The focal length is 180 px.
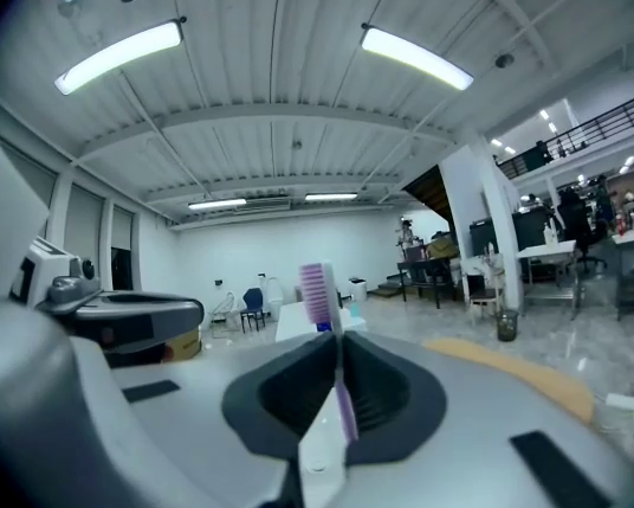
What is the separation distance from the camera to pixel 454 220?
8.621 feet

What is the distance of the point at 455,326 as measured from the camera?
1.845m

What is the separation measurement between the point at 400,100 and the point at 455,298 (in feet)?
10.935

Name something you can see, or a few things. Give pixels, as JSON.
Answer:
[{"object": "toothbrush", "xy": [316, 290]}]

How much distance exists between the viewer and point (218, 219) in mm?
4223

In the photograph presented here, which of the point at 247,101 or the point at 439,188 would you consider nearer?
the point at 247,101

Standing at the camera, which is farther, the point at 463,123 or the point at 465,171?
the point at 465,171

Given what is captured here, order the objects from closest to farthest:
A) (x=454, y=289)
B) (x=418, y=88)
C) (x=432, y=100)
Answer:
(x=418, y=88), (x=432, y=100), (x=454, y=289)

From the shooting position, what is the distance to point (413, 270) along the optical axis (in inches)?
143.26

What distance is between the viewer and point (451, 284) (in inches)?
106.60

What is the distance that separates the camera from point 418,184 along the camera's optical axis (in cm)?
375.1

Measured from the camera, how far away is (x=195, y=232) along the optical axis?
4451 millimetres

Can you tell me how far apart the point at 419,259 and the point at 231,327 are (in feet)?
14.710

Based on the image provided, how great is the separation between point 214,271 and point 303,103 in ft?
14.235

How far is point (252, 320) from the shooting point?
14.167ft

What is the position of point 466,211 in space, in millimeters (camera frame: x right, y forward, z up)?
(2803, 2616, 780)

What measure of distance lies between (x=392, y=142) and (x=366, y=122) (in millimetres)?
1029

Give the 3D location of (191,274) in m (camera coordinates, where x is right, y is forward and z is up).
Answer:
(-3.363, 4.375, -0.565)
